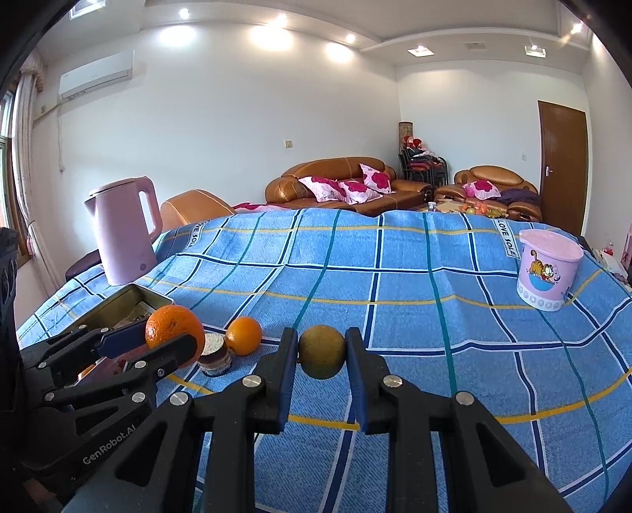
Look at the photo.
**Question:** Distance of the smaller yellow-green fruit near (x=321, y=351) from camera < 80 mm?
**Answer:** no

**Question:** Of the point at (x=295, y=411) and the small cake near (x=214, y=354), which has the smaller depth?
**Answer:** the point at (x=295, y=411)

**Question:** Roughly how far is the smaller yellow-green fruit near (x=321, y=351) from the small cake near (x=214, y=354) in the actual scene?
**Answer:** around 131 mm

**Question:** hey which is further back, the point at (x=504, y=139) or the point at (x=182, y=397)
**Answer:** the point at (x=504, y=139)

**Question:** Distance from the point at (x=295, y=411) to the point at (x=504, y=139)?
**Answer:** around 4302 mm

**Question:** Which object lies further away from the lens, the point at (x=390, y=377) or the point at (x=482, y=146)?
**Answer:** the point at (x=482, y=146)

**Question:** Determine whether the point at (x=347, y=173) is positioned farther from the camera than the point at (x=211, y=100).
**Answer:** yes

